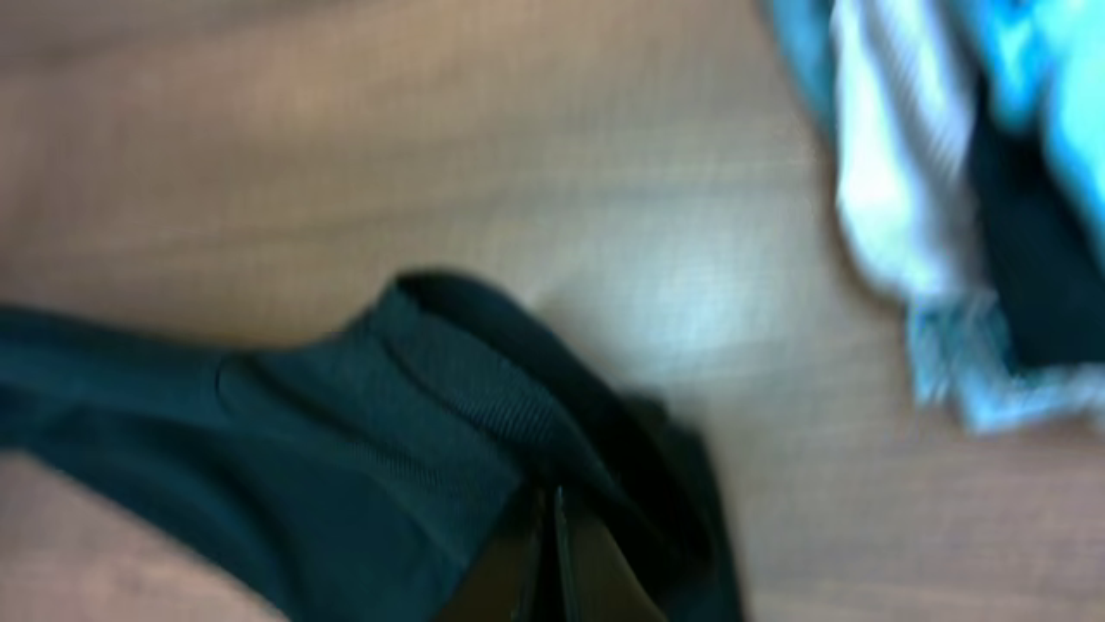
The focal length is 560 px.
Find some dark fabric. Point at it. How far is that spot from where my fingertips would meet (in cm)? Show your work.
Where the fingertips would meet: at (546, 514), depth ≈ 9.5 cm
Dark fabric: at (1045, 273), depth ≈ 16.8 cm
Ahead = object depth - fingertip depth = 16.8 - 9.5 = 7.3 cm
Right of the fingertips ≈ 15.1 cm
Down from the fingertips ≈ -4.5 cm
Straight-line distance = sqrt(ahead^2 + right^2 + down^2) = sqrt(7.3^2 + 15.1^2 + (-4.5)^2) = 17.4 cm
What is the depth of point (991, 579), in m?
0.252
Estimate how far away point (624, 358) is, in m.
0.305
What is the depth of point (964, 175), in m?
0.199
